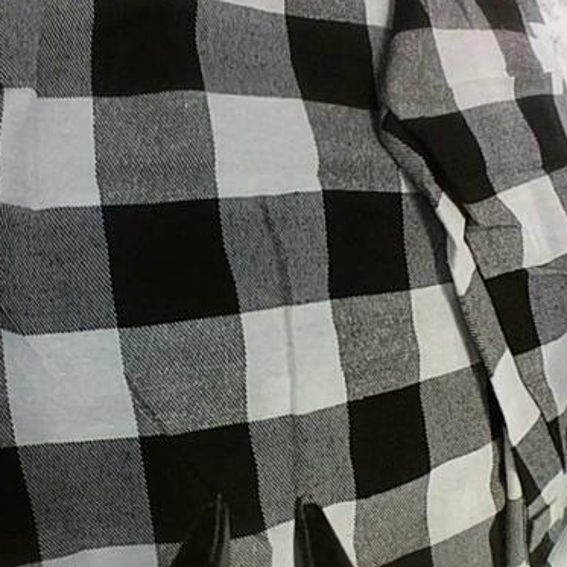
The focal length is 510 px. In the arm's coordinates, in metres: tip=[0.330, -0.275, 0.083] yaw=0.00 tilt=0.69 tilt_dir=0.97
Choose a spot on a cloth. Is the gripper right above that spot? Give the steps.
Cloth: at (219, 215)
Going straight down, the gripper lands at: (171, 451)
Offset right in the picture: about 0.017 m
Offset up in the picture: about 0.077 m
Picture right, in the arm's axes = (cos(yaw), sin(yaw)) = (cos(0.00), sin(0.00)) = (1.000, 0.000)
Picture up, in the arm's axes = (-sin(yaw), cos(yaw)) = (0.000, 1.000)
Move = offset right * picture right + offset up * picture up = 0.017 * (1.000, 0.000) + 0.077 * (0.000, 1.000) = (0.017, 0.077) m
Goal = tip + move = (0.330, -0.275) + (0.017, 0.077) = (0.347, -0.198) m
Distance to move = sqrt(0.017^2 + 0.077^2) = 0.079 m
Lined up (within 0.02 m)? 0.079 >= 0.02, so no
